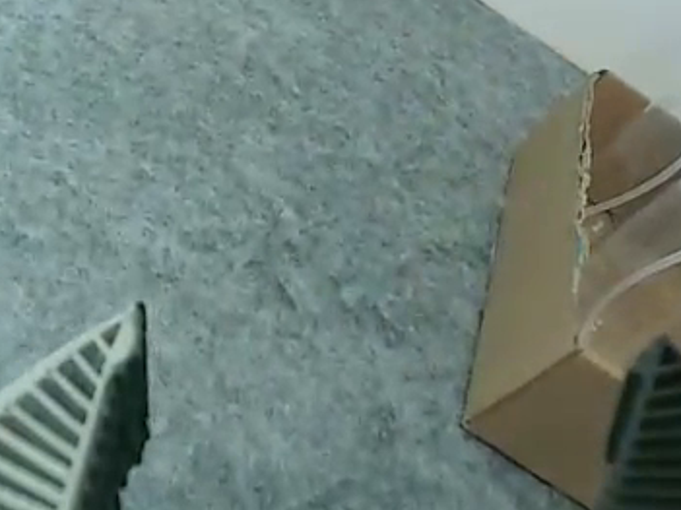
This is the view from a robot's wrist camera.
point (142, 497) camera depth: 21.4cm.
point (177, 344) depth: 24.5cm.
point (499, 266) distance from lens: 33.8cm.
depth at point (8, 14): 28.7cm.
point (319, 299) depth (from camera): 28.4cm.
